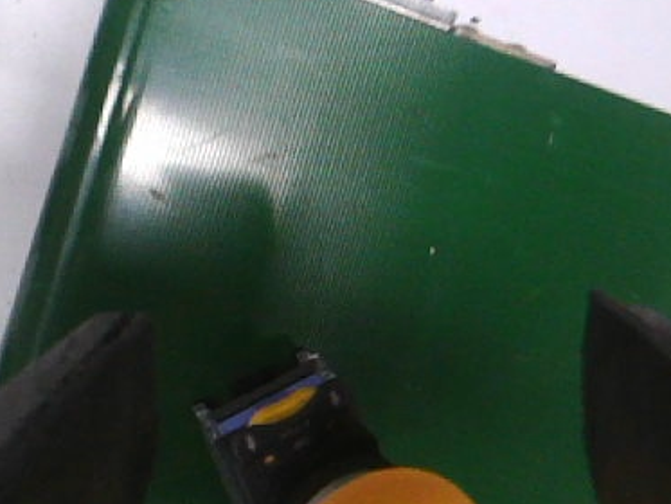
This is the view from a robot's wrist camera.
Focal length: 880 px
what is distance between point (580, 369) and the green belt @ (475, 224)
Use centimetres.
Straight line: 5.2 centimetres.

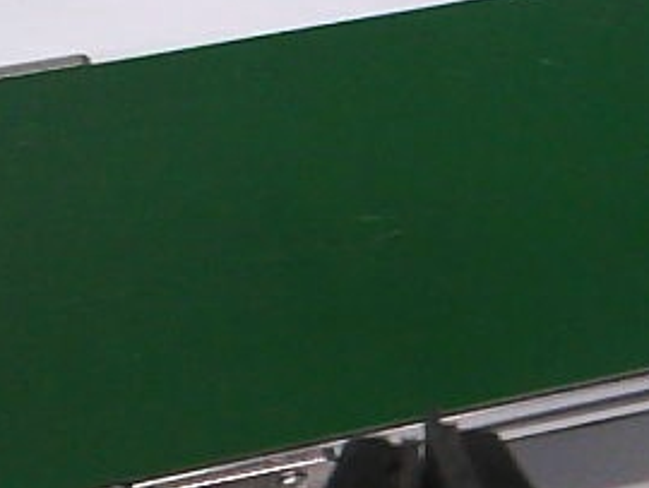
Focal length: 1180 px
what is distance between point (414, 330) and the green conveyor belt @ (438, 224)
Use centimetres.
Straight line: 3.7 centimetres.

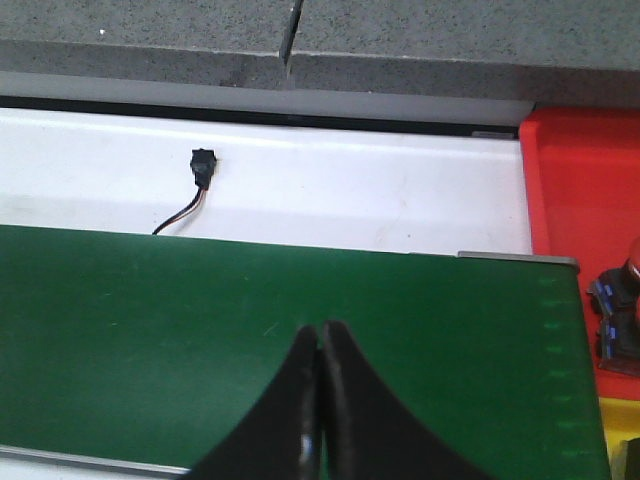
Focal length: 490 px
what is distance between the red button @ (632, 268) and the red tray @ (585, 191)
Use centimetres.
Straight line: 12.8 centimetres.

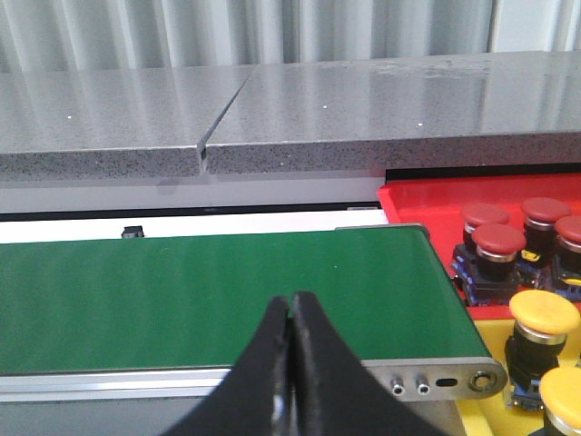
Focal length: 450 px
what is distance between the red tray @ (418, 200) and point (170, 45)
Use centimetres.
Straight line: 78.7 centimetres.

